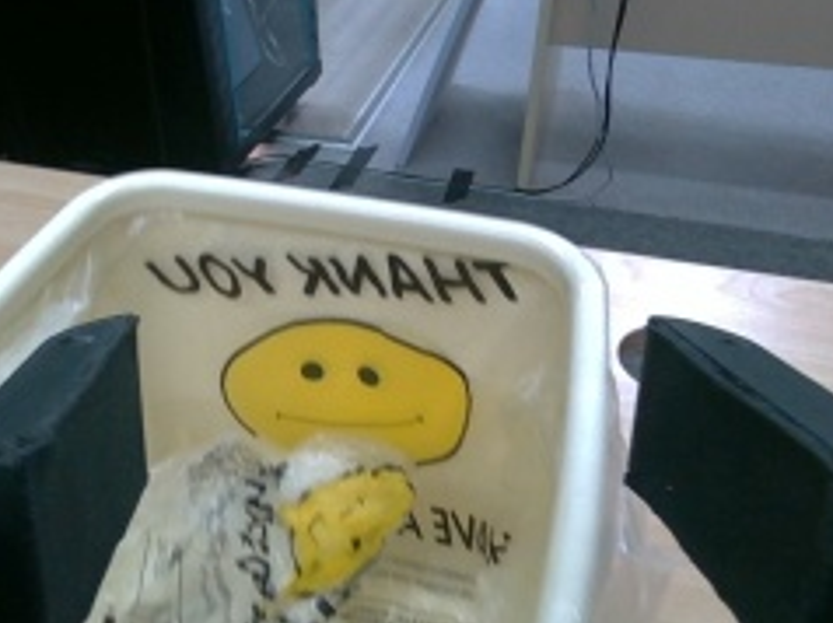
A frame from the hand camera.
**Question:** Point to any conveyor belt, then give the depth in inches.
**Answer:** not in this picture

**Question:** Does this frame include the yellow smiley? Yes or no?
**Answer:** yes

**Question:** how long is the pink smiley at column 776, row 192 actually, not in the image
Measure in inches.
**Answer:** not found

